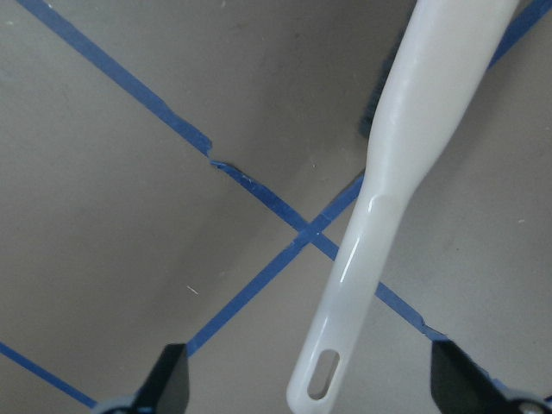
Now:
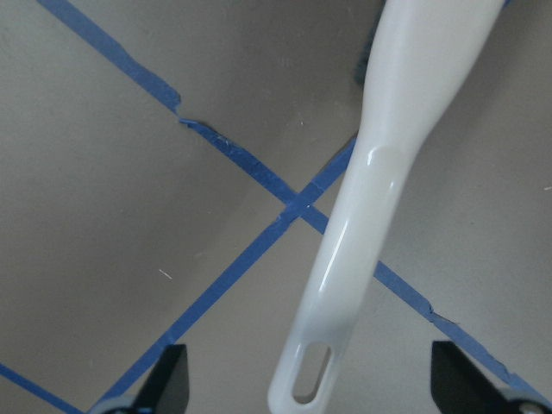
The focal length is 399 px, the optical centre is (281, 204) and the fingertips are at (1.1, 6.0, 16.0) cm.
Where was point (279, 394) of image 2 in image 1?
[296, 391]
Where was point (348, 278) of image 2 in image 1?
[353, 298]
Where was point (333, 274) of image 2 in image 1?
[341, 294]
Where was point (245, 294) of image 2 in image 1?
[262, 308]
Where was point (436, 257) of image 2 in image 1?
[427, 277]
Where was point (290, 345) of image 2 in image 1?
[305, 353]
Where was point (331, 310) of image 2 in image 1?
[339, 324]
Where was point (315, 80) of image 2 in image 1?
[325, 131]
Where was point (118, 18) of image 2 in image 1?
[162, 79]
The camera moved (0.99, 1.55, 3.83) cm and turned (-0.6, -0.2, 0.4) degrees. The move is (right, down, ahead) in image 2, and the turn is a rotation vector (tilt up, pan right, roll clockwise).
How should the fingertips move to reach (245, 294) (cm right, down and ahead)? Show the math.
Same point in image 1: (262, 308)
Lens distortion: small
Corrected for the turn = (262, 308) rotated by (0.6, 0.2, -0.4) degrees = (264, 304)
Disparity in x = 264 - 245 = 19 px
Pixels from centre = 264 - 281 = -17 px
Depth = (focal length * move right - pixels from centre * move ahead) / disparity = (399 * 0.99 - (-17) * 3.83) / 19 = (395.01 - (-65.11)) / 19 = 460.12 / 19 = 24.2 cm
Right of the camera = (x - centre x) * depth / focal length = (245 - 281) * 24.2 / 399 = -2.2 cm
Down from the camera = (y - centre y) * depth / focal length = (294 - 204) * 24.2 / 399 = 5.5 cm
From the fingertips = (right, down, depth) - fingertips = (-2.2, 5.5, 24.2) - (1.1, 6.0, 16.0) = (-3.3, -0.5, 8.2) cm
Between the fingers? no
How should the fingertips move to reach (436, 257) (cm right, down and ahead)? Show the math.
Same point in image 1: (427, 277)
Lens distortion: small
Corrected for the turn = (427, 277) rotated by (0.6, 0.2, -0.4) degrees = (429, 272)
Disparity in y = 272 - 257 = 15 px
Pixels from centre = 272 - 204 = 68 px
Depth = (focal length * move down - pixels from centre * move ahead) / disparity = (399 * 1.55 - 68 * 3.83) / 15 = (618.45 - 260.44) / 15 = 358.01 / 15 = 23.9 cm
Right of the camera = (x - centre x) * depth / focal length = (436 - 281) * 23.9 / 399 = 9.3 cm
Down from the camera = (y - centre y) * depth / focal length = (257 - 204) * 23.9 / 399 = 3.2 cm
From the fingertips = (right, down, depth) - fingertips = (9.3, 3.2, 23.9) - (1.1, 6.0, 16.0) = (8.2, -2.8, 7.9) cm
Between the fingers? no
